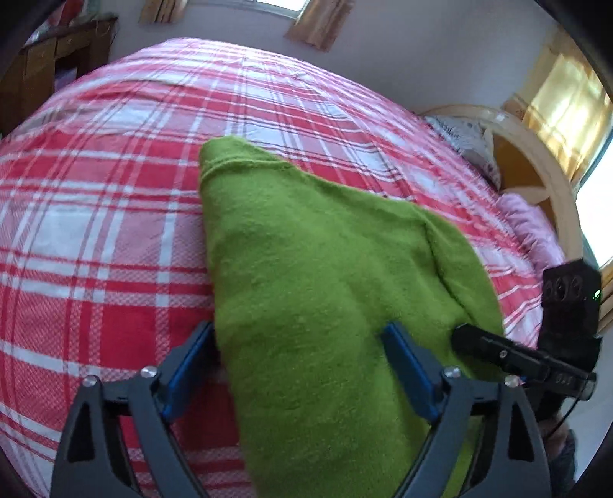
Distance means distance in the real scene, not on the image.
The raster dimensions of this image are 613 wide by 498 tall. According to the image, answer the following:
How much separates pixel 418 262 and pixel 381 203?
5.4 centimetres

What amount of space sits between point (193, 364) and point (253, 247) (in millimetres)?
56

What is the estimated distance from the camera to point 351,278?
11.5cm

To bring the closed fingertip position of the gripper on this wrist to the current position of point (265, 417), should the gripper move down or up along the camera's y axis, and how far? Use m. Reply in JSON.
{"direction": "down", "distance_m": 0.022}

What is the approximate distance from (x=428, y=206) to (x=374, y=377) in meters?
0.30

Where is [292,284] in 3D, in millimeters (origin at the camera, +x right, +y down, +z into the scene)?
(-2, 10, 93)

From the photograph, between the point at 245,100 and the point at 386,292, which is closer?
the point at 386,292

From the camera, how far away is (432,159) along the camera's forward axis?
497 millimetres

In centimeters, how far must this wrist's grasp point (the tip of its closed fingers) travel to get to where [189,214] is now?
9.6

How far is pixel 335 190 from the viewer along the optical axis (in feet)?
0.53

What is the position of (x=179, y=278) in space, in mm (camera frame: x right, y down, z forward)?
(-64, 10, 114)

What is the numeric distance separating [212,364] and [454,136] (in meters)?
1.46

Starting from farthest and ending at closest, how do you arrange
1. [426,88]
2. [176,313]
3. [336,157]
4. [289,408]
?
[426,88] > [336,157] > [176,313] > [289,408]

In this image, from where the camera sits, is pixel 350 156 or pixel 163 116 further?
pixel 350 156

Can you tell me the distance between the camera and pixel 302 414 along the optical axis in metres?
0.07

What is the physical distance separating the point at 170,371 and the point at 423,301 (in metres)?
0.14

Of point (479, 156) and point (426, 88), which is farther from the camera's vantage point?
point (426, 88)

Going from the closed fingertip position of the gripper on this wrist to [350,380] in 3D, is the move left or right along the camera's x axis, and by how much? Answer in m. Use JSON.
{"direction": "right", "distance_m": 0.020}

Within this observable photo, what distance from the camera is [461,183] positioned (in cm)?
50.2

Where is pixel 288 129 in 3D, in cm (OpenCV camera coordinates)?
(-1.3, -16.5, 26.2)

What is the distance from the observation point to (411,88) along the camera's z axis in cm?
155.4

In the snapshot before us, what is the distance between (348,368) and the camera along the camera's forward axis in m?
0.08

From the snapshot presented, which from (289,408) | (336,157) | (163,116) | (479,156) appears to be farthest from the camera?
(479,156)

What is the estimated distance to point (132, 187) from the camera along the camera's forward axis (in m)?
0.13

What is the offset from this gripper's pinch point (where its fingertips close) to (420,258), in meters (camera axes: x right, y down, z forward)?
(0.087, -0.036, 0.021)

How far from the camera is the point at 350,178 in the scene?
24.5cm

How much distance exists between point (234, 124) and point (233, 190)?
0.16 metres
